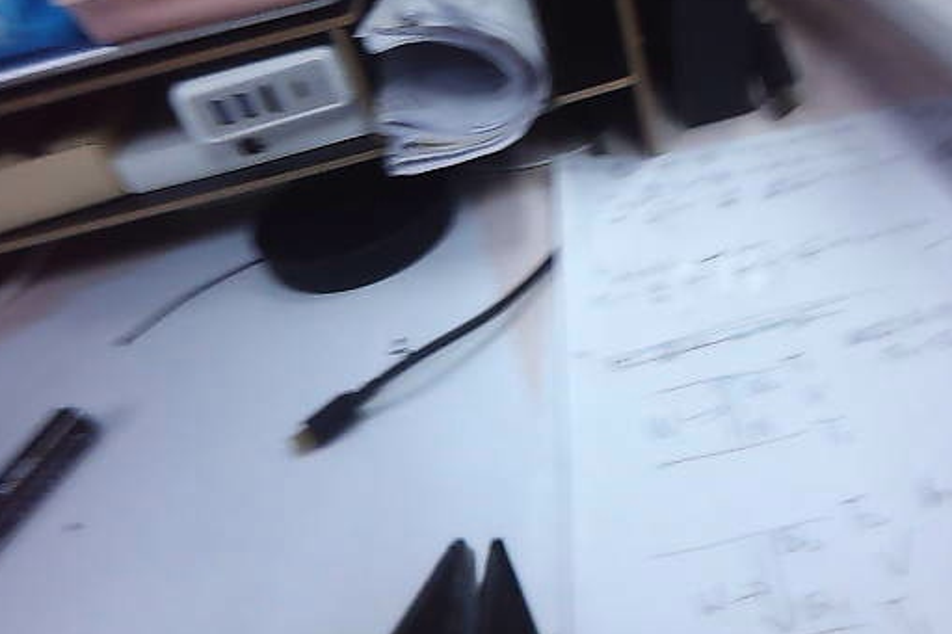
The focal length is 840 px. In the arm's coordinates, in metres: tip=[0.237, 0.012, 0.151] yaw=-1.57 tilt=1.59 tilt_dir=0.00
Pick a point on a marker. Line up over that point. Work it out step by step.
Marker: pixel (13, 493)
Spot straight below the gripper: below the image
Error right in the image: about -0.228 m
Error up in the image: about 0.147 m
Image right, in the arm's axes = (cos(yaw), sin(yaw)) = (cos(-1.57), sin(-1.57)) = (0.001, -1.000)
Image up, in the arm's axes = (-sin(yaw), cos(yaw)) = (1.000, 0.001)
Move = error right * image right + error up * image up = -0.228 * (0.001, -1.000) + 0.147 * (1.000, 0.001) = (0.147, 0.228) m
Goal = tip + move = (0.237, 0.012) + (0.147, 0.228) = (0.384, 0.240) m
Distance to move = sqrt(0.147^2 + 0.228^2) = 0.271 m
Lined up already (within 0.02 m)? 0.271 >= 0.02, so no
